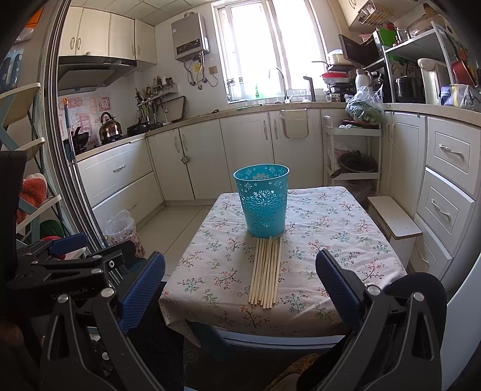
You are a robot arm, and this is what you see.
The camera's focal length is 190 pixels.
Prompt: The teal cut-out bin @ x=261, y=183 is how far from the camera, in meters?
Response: Around 0.385 meters.

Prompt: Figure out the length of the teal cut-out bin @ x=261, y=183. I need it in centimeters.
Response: Around 19.4 centimeters.

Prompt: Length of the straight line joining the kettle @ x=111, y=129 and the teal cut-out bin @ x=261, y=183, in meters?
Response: Around 1.644 meters.

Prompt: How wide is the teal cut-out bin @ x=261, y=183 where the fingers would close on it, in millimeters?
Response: Around 108 millimeters.

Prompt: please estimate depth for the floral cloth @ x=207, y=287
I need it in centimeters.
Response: Around 33.0 centimeters.

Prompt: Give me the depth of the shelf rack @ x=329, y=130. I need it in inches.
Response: Around 36.2 inches.

